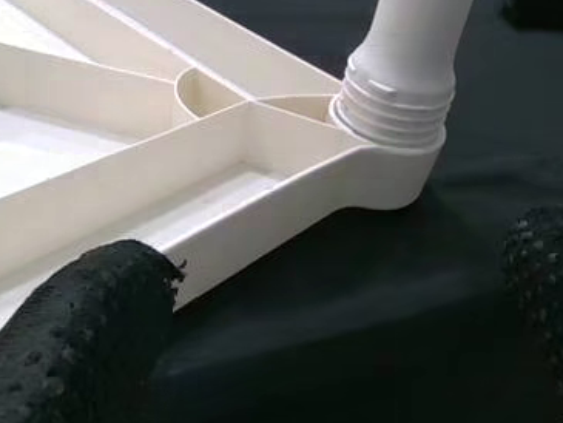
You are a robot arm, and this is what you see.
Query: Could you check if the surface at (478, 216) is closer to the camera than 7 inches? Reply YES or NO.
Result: NO
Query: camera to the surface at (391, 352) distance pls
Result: Around 240 millimetres
